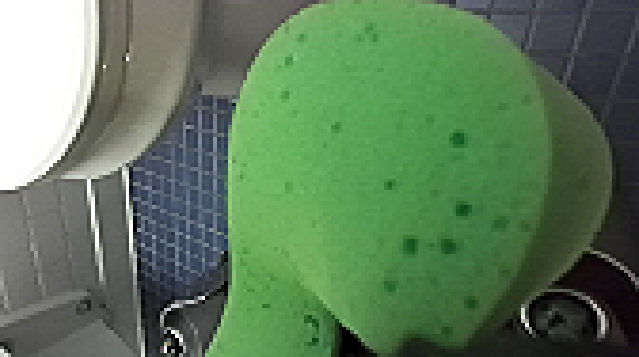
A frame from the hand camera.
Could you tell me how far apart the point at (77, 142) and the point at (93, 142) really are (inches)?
0.5 inches

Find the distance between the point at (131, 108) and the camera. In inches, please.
9.5 inches

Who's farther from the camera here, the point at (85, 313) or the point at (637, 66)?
The point at (85, 313)

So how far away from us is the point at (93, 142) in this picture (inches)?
10.0 inches

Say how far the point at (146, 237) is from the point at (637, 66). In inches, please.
46.2 inches

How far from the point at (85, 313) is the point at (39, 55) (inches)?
40.9 inches

